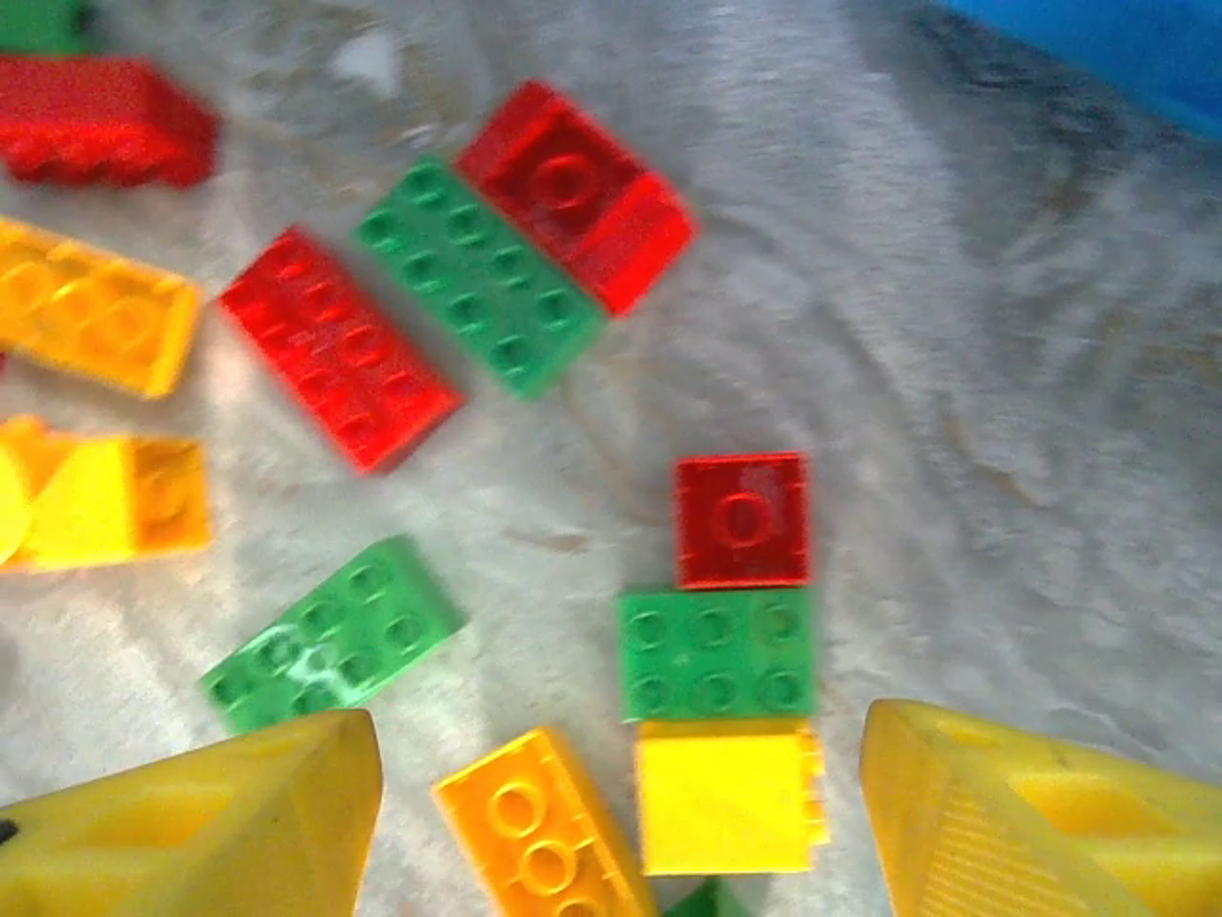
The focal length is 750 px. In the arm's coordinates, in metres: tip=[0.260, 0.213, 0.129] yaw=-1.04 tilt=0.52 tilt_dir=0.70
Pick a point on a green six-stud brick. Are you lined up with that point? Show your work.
Green six-stud brick: at (716, 654)
Going straight down, the gripper lands at: (656, 627)
Error right in the image ≈ 0.016 m
Error up in the image ≈ -0.007 m
Image right, in the arm's axes = (cos(yaw), sin(yaw)) = (cos(-1.04), sin(-1.04)) = (0.506, -0.862)
Image up, in the arm's axes = (-sin(yaw), cos(yaw)) = (0.862, 0.506)
Move = error right * image right + error up * image up = 0.016 * (0.506, -0.862) + (-0.007) * (0.862, 0.506) = (0.002, -0.017) m
Goal = tip + move = (0.260, 0.213) + (0.002, -0.017) = (0.262, 0.196) m
Distance to move = sqrt(0.002^2 + (-0.017)^2) = 0.017 m
Lined up (within 0.02 m)? 0.017 < 0.02, so yes
